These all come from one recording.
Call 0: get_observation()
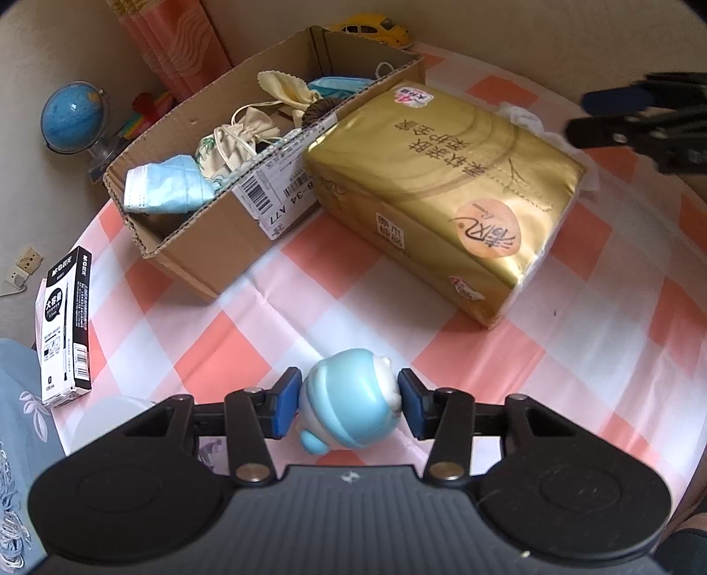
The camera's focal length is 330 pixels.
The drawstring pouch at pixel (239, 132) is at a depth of 9 inches.
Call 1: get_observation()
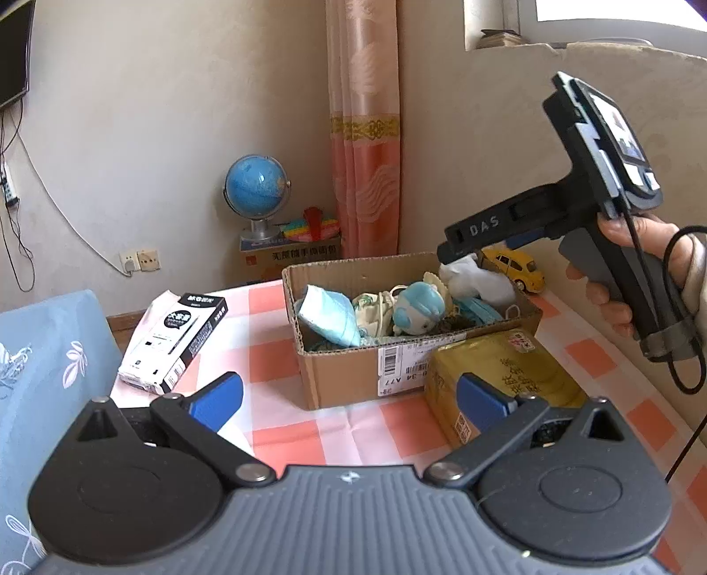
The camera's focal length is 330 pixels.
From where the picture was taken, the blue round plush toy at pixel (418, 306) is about 11 inches away.
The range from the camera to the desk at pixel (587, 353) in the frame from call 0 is 6 inches.
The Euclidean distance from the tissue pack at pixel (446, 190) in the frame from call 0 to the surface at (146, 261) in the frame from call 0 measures 10 inches.
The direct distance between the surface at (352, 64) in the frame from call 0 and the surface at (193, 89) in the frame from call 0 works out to 23 inches.
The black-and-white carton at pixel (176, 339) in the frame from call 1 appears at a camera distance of 13 inches.
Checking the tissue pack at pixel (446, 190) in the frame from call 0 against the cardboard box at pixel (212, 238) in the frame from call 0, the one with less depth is the tissue pack.
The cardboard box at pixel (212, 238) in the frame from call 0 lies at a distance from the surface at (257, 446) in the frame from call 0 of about 5 inches.
